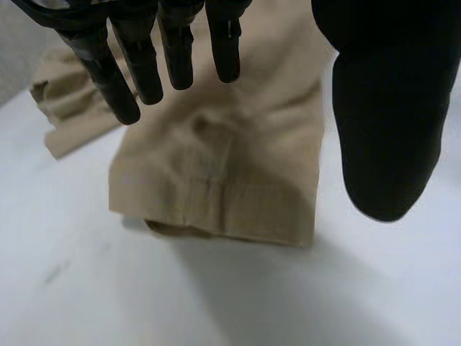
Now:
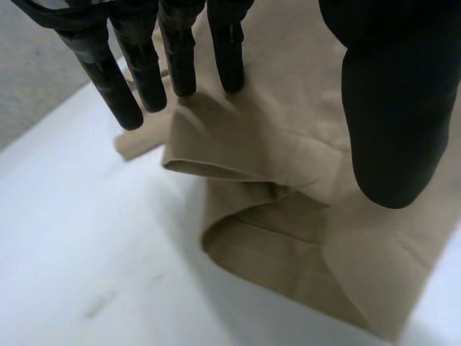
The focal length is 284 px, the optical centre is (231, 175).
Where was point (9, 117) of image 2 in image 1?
out of view
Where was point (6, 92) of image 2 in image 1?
out of view
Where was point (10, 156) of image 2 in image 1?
out of view
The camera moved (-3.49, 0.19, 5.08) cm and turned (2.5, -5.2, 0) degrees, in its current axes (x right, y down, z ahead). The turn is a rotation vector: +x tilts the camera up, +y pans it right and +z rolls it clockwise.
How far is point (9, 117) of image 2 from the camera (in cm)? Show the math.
Same point in image 1: out of view, so can't triangulate
Estimated depth ≈ 58.8 cm
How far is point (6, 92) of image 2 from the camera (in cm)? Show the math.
Same point in image 1: out of view, so can't triangulate
Estimated depth ≈ 57.0 cm
